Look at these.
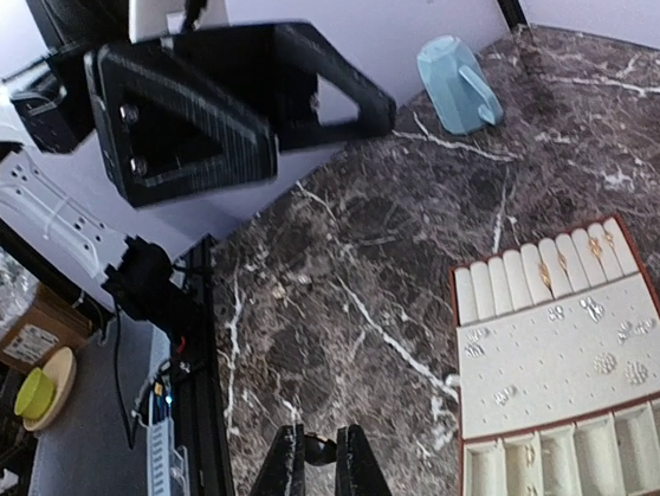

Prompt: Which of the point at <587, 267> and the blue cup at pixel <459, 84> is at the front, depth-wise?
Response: the point at <587, 267>

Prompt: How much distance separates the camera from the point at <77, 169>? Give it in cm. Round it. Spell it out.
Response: fifty-eight centimetres

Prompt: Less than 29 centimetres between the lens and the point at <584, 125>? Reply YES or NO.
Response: NO

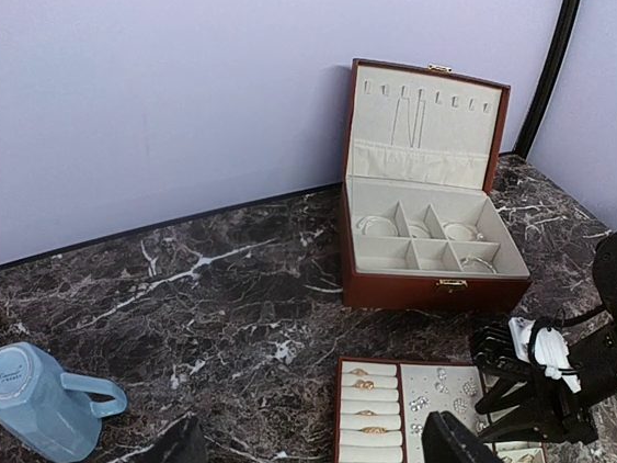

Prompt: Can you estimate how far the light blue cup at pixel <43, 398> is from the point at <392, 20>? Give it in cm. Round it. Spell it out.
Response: sixty-one centimetres

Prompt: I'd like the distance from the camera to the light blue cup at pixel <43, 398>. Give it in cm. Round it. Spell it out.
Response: twenty-one centimetres

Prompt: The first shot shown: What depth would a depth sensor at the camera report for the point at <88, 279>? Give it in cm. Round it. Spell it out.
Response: seventy centimetres

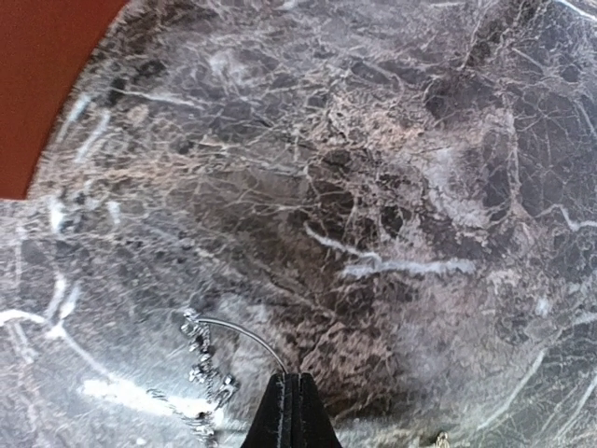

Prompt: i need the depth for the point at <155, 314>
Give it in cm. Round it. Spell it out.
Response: ten centimetres

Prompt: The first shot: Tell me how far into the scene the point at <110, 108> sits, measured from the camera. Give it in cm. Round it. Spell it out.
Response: thirteen centimetres

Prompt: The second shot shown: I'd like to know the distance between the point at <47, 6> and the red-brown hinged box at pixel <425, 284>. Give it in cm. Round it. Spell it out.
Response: fifty-three centimetres

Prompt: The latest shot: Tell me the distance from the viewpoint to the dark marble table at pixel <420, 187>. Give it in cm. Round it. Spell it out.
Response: ten centimetres

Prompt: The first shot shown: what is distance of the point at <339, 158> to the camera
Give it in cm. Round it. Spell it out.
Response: sixty-four centimetres

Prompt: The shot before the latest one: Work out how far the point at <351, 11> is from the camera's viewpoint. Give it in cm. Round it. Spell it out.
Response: forty-six centimetres

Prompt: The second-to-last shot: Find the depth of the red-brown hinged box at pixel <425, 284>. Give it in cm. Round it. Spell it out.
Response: forty centimetres

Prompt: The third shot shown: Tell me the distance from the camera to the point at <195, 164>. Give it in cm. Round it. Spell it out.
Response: ten centimetres

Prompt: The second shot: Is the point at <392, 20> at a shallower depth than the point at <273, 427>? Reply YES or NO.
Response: NO

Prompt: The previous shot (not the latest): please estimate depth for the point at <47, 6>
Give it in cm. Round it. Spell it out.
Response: twenty-nine centimetres

